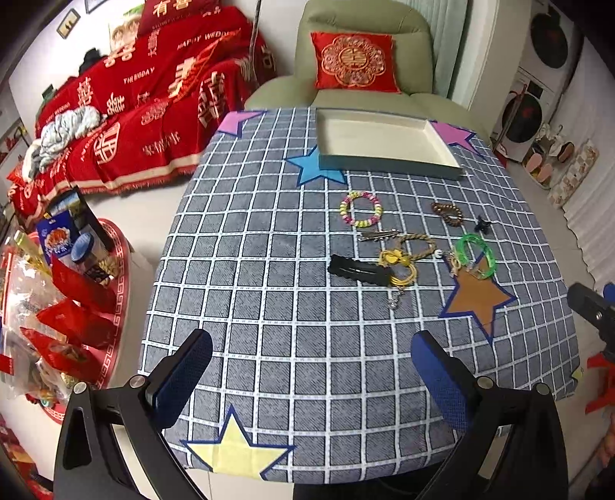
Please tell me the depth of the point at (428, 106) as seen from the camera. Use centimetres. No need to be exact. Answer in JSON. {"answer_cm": 80}
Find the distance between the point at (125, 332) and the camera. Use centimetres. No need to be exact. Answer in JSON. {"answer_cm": 46}
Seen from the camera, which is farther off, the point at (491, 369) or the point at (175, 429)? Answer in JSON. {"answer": "point at (491, 369)"}
